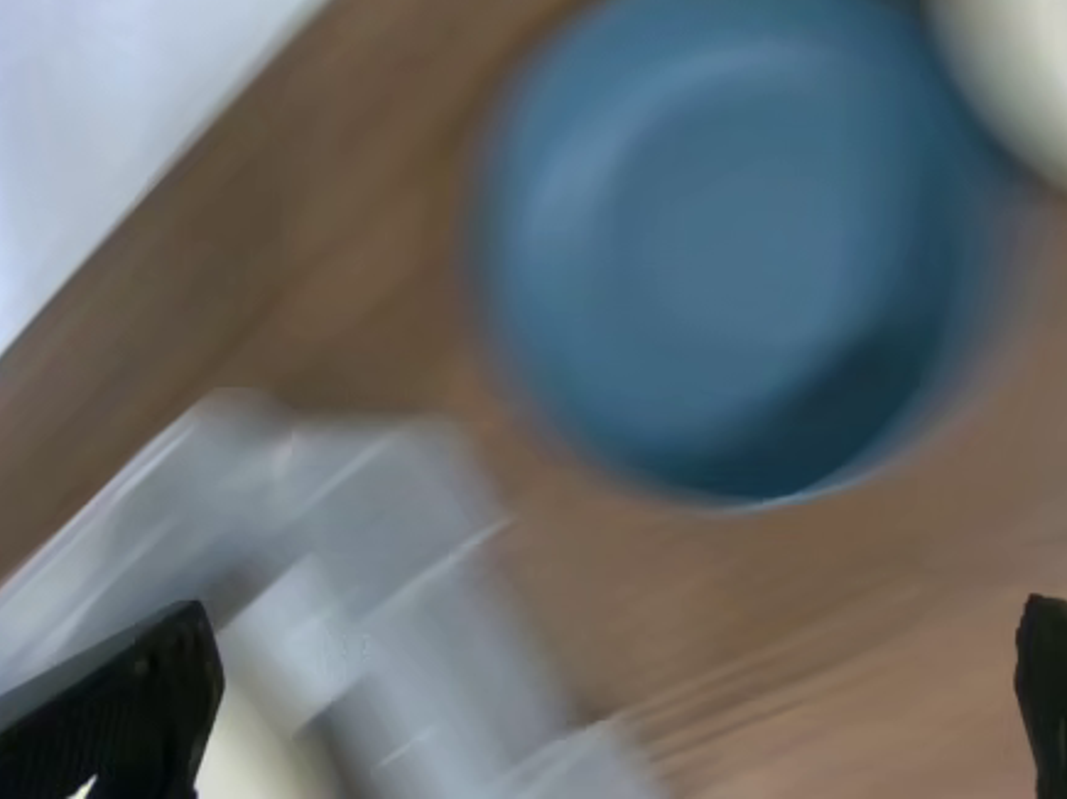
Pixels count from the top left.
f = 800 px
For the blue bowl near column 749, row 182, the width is 22.8 cm.
